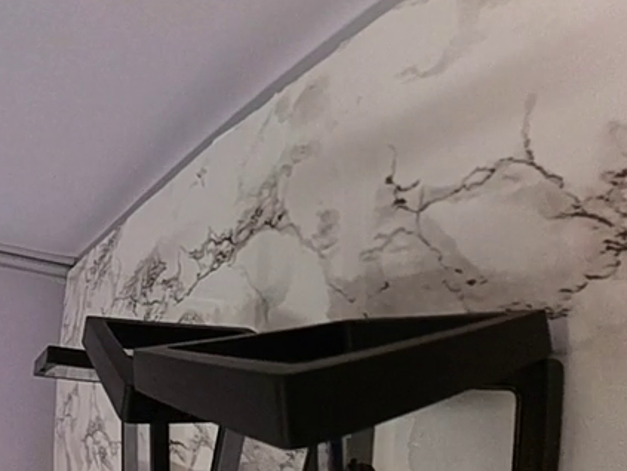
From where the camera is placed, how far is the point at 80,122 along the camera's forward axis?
336 millimetres

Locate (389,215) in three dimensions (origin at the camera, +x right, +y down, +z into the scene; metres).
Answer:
(0.024, -0.006, 0.164)

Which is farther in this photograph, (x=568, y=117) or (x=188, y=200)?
(x=188, y=200)

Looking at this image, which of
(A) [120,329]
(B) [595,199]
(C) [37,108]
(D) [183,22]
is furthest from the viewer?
(C) [37,108]

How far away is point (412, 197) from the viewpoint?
0.16m

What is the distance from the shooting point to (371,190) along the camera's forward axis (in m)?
0.17

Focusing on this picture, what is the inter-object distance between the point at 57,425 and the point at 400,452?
0.62 metres

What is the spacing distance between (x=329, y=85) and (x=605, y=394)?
0.16 meters

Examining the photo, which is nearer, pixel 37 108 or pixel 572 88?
pixel 572 88

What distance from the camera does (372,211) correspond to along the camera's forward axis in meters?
0.17

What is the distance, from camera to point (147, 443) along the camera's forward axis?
0.29m

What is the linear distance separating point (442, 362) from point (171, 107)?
0.921ft

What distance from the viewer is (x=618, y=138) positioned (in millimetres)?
103

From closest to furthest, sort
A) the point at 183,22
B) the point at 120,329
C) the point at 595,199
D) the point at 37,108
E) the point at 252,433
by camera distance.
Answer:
the point at 252,433 → the point at 595,199 → the point at 120,329 → the point at 183,22 → the point at 37,108

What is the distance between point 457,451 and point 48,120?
0.34m

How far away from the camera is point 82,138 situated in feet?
1.18

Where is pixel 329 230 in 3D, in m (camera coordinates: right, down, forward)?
(0.006, -0.002, 0.189)

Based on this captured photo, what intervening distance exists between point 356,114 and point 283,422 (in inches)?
5.80

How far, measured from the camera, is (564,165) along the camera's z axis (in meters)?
0.12

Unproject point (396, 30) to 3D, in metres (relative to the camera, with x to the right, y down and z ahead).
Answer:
(0.031, -0.077, 0.180)

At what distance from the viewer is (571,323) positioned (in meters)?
0.11

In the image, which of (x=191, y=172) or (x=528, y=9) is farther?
(x=191, y=172)

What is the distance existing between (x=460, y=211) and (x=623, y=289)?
54 millimetres
